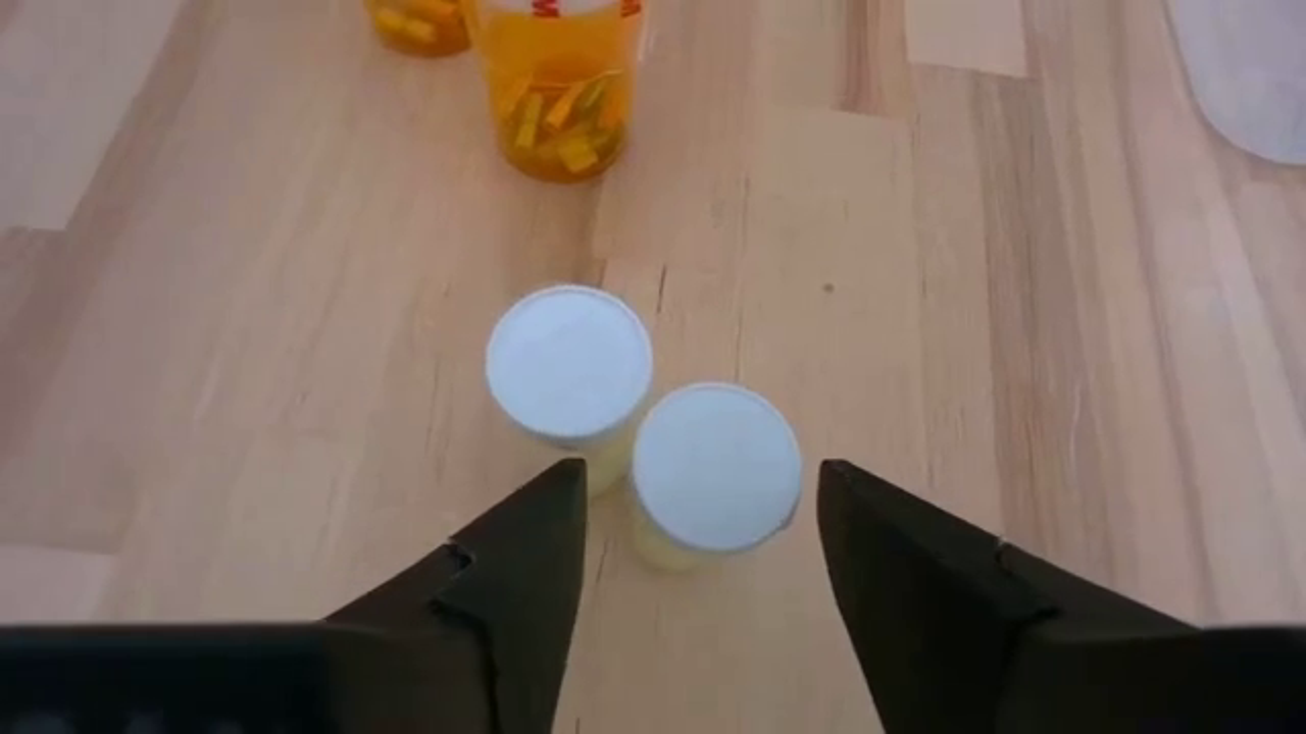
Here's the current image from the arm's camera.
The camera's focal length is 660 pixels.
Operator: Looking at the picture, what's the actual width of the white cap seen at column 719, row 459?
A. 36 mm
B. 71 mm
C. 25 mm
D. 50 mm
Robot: C.
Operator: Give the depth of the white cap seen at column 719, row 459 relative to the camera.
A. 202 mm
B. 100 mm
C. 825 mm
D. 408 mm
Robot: B.
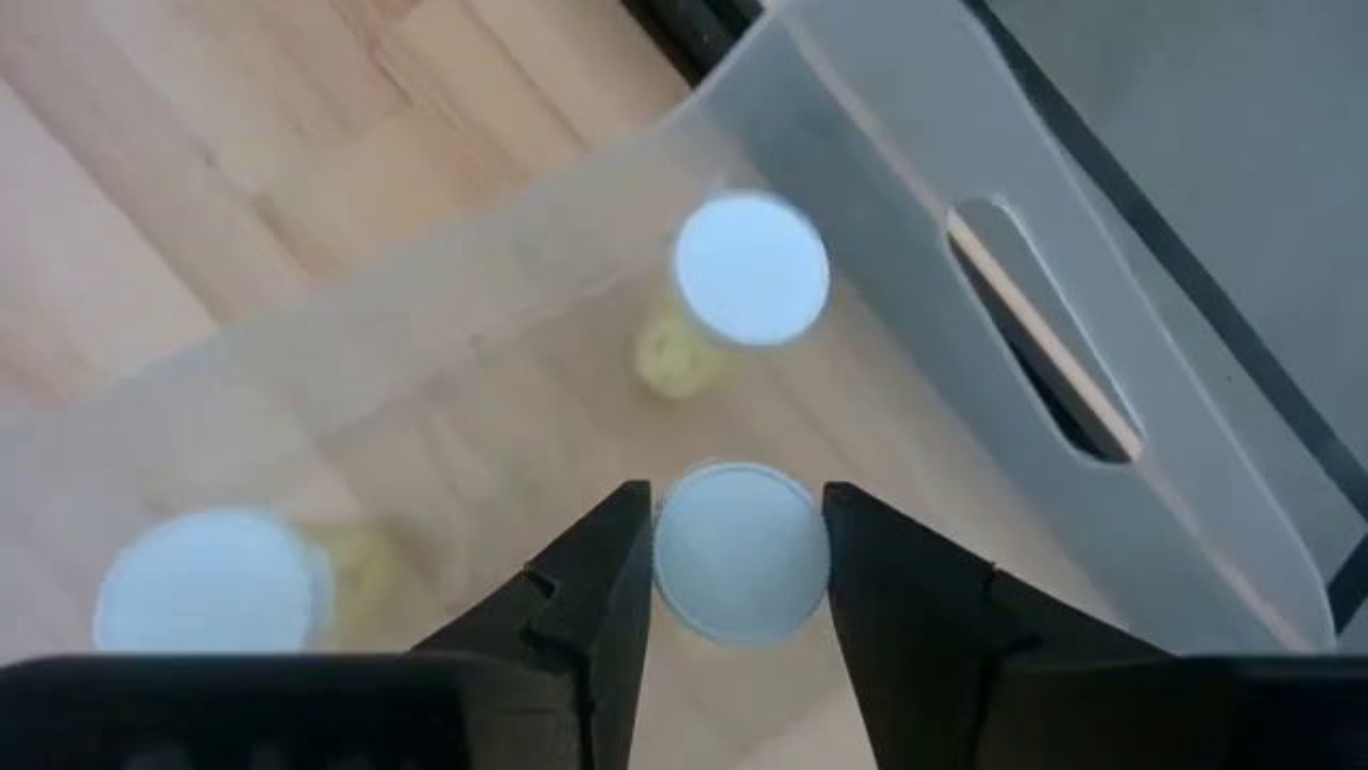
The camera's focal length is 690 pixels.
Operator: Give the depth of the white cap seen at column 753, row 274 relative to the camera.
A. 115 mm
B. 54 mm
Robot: A.
